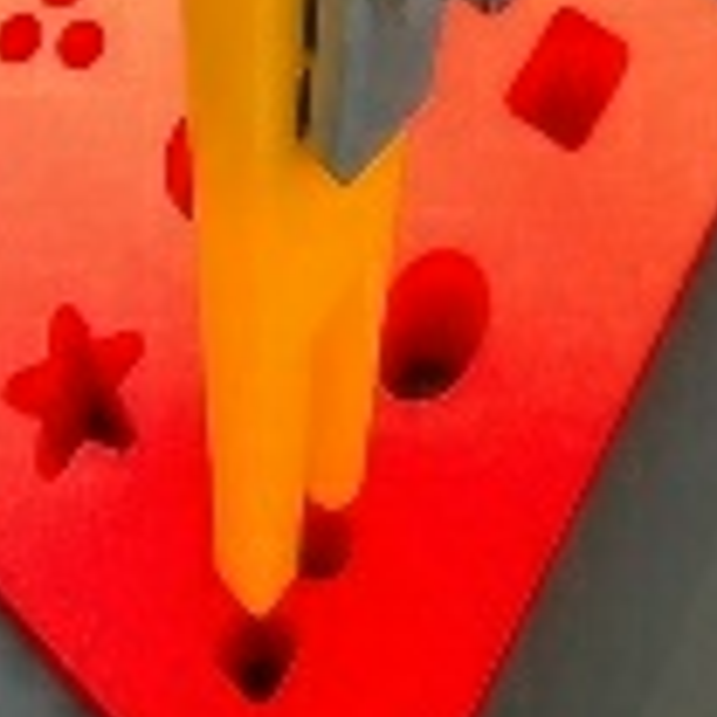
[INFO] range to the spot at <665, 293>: 11.6 in.
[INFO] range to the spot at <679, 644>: 12.4 in.
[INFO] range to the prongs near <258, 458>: 7.5 in.
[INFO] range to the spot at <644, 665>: 12.3 in.
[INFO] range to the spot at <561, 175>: 12.1 in.
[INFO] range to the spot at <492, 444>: 11.0 in.
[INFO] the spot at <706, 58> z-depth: 12.7 in.
